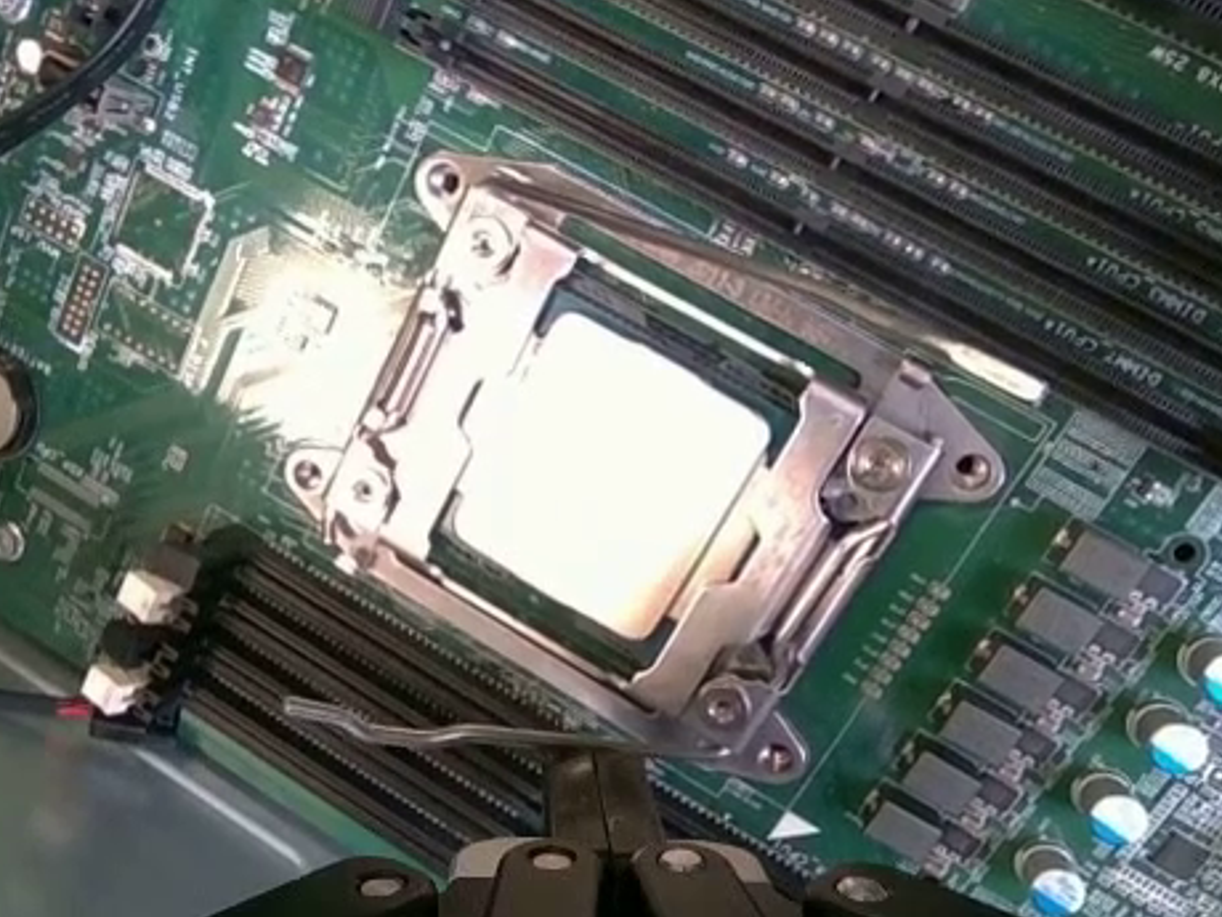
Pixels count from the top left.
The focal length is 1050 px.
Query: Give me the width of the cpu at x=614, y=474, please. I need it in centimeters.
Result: Approximately 3.8 centimeters.
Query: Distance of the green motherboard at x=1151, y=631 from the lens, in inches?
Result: Somewhere near 6.1 inches.
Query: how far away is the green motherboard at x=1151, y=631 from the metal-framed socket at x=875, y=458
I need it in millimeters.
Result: That's roughly 49 millimeters.
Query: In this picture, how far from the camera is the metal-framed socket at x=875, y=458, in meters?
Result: 0.155 meters from the camera.
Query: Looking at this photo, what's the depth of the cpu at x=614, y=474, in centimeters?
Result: I'd estimate 16.5 centimeters.
